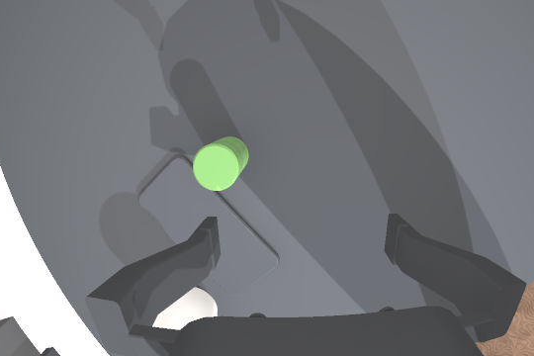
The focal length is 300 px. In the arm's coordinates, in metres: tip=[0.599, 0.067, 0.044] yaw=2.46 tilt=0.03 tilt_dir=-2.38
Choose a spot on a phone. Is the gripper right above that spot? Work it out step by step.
Phone: pixel (187, 211)
Where the gripper would land: (295, 183)
Offset right in the picture ≈ -0.100 m
Offset up in the picture ≈ -0.022 m
Picture right, in the arm's axes = (cos(yaw), sin(yaw)) = (cos(2.46), sin(2.46)) = (-0.777, 0.630)
Picture up, in the arm's axes = (-sin(yaw), cos(yaw)) = (-0.630, -0.777)
Move = offset right × picture right + offset up × picture up = -0.100 × (-0.777, 0.630) + (-0.022) × (-0.630, -0.777) = (0.092, -0.046) m
Target = tip + move = (0.599, 0.067) + (0.092, -0.046) = (0.691, 0.021) m
Distance to move = √(0.092² + (-0.046)²) = 0.103 m
Lined up (within 0.02 m)? 0.103 ≥ 0.02, so no
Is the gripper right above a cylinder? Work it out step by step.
Cylinder: pixel (220, 163)
Where the gripper would land: (295, 183)
Offset right in the picture ≈ -0.054 m
Offset up in the picture ≈ 0.030 m
Picture right, in the arm's axes = (cos(yaw), sin(yaw)) = (cos(2.46), sin(2.46)) = (-0.777, 0.630)
Picture up, in the arm's axes = (-sin(yaw), cos(yaw)) = (-0.630, -0.777)
Move = offset right × picture right + offset up × picture up = -0.054 × (-0.777, 0.630) + 0.030 × (-0.630, -0.777) = (0.023, -0.057) m
Target = tip + move = (0.599, 0.067) + (0.023, -0.057) = (0.622, 0.010) m
Distance to move = √(0.023² + (-0.057)²) = 0.061 m
Lined up (within 0.02 m)? 0.061 ≥ 0.02, so no
